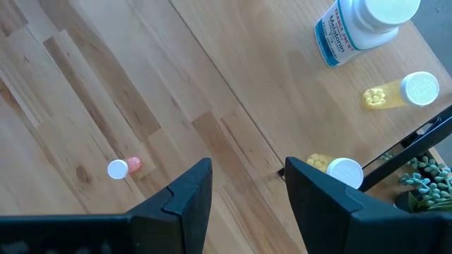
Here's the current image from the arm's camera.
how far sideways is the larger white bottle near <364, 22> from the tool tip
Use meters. right 0.085 metres
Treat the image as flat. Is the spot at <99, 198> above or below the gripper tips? below
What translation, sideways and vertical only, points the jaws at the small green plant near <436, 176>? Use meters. right 0.301 metres, down 0.134 metres
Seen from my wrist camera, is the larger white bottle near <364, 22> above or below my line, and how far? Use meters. up 0.070 metres
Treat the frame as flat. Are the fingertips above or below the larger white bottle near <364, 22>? below
